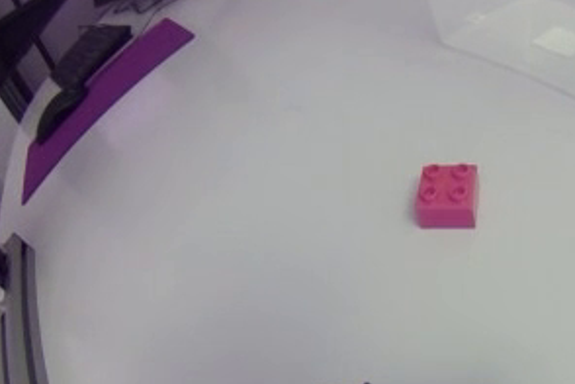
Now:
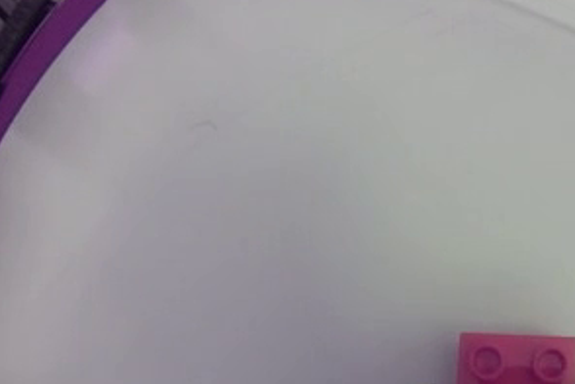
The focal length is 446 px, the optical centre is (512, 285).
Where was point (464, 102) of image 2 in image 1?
[438, 98]
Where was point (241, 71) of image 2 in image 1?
[315, 84]
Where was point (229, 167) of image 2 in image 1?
[309, 126]
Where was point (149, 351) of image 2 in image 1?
[244, 210]
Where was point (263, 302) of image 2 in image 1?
[324, 179]
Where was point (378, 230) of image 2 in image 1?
[389, 148]
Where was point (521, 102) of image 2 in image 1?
[467, 97]
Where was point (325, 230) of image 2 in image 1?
[362, 149]
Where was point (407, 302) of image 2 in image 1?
[400, 174]
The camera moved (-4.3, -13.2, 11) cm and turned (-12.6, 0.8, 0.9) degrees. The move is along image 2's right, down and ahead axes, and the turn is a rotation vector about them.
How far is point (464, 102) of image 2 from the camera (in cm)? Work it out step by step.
Same point in image 1: (438, 98)
Lens distortion: too large to triangulate
Depth by eye ≈ 15.8 cm
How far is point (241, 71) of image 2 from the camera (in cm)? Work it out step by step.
Same point in image 1: (315, 84)
Lens distortion: too large to triangulate
Depth by eye ≈ 17.1 cm
